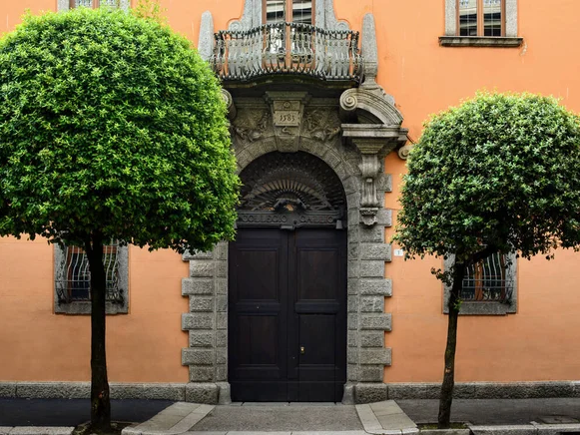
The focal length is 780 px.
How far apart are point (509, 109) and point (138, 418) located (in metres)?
6.48

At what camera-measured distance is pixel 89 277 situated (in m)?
12.5

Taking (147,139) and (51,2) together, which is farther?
(51,2)

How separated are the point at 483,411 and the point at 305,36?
6219 mm

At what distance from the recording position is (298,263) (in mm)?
12961

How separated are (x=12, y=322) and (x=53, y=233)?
3599 millimetres

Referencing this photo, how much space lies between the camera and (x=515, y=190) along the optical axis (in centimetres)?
924

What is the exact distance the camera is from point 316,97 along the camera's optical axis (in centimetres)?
1259

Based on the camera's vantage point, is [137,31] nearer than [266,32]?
Yes

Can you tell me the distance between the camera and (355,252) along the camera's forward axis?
1258 centimetres

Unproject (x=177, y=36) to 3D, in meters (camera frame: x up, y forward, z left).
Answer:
(2.31, 9.89, 1.44)

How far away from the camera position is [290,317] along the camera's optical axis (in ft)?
42.3

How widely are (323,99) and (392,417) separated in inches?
202

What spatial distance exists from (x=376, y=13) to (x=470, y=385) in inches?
245

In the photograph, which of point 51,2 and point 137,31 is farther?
point 51,2

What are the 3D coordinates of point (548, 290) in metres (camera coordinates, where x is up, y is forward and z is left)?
(-1.20, 12.64, -4.21)

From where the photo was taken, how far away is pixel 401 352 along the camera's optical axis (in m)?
12.5

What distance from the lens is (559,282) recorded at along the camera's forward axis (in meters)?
12.7

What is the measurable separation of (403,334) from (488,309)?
1426 millimetres

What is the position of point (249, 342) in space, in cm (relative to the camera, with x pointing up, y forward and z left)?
(-208, 1291, 68)

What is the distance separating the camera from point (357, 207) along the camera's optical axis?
41.2 feet
